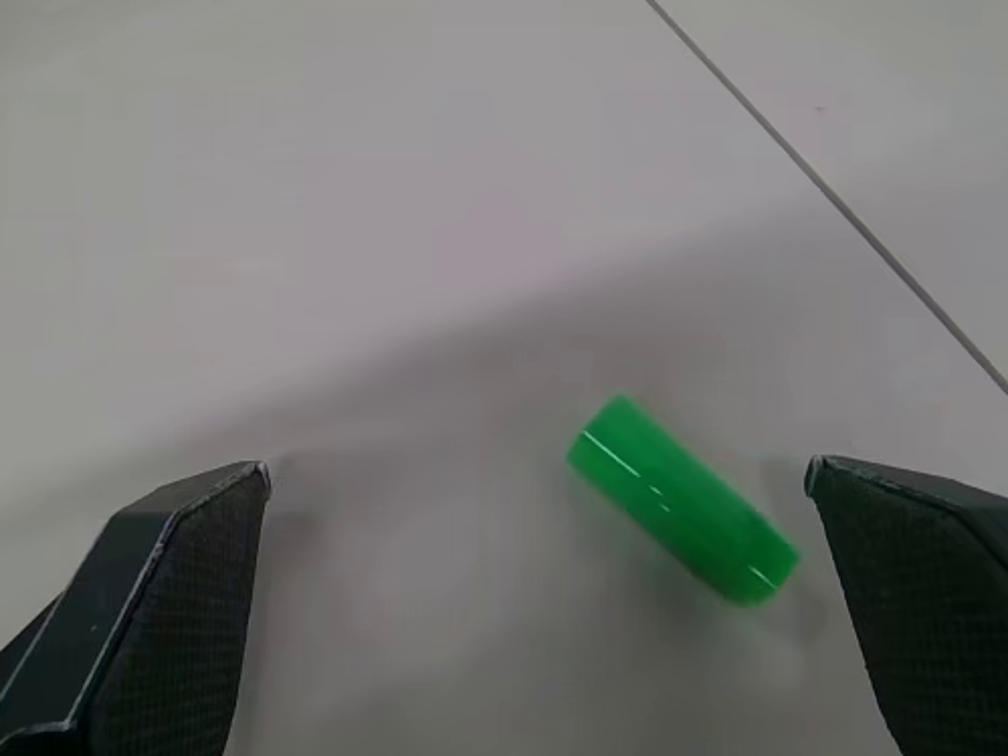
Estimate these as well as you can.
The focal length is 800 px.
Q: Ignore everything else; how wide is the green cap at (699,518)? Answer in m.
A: About 0.012 metres.
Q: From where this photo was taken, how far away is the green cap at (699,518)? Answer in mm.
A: About 110 millimetres.
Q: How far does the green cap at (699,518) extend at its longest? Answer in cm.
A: About 3.4 centimetres.
